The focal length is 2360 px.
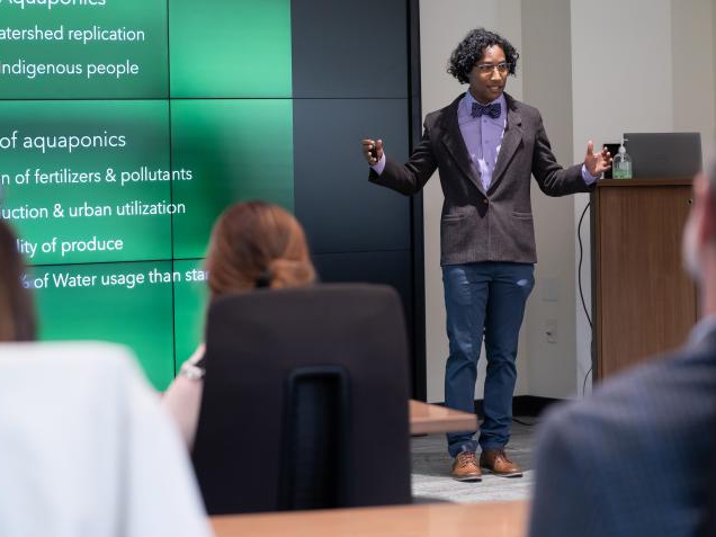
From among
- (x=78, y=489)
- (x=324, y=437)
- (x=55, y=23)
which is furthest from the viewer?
(x=55, y=23)

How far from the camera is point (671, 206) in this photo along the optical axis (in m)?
10.8

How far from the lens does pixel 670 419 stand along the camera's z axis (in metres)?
1.89

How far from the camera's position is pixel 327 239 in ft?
38.0

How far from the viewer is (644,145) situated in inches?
436

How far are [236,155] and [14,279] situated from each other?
902cm

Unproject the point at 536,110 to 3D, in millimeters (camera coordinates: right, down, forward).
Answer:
(812, -718, 10788)

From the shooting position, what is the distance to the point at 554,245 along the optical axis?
42.5 ft

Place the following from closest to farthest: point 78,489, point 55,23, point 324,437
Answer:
point 78,489
point 324,437
point 55,23

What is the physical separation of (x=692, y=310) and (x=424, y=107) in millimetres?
2459

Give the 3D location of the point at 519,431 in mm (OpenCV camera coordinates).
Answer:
(871, 880, 12761)

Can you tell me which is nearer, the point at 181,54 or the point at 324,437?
the point at 324,437

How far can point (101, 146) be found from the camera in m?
10.8

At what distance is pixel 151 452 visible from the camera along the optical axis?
1985mm

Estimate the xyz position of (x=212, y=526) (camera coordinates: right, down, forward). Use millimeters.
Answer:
(-216, 382, 3497)

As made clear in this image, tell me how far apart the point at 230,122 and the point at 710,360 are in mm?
9332

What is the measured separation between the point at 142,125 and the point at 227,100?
47 cm

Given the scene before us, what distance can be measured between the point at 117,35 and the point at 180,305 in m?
1.30

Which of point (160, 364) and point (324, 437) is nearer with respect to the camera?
point (324, 437)

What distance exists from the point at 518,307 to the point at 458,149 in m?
0.77

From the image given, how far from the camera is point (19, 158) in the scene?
34.9ft

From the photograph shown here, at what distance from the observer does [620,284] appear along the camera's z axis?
10.8m
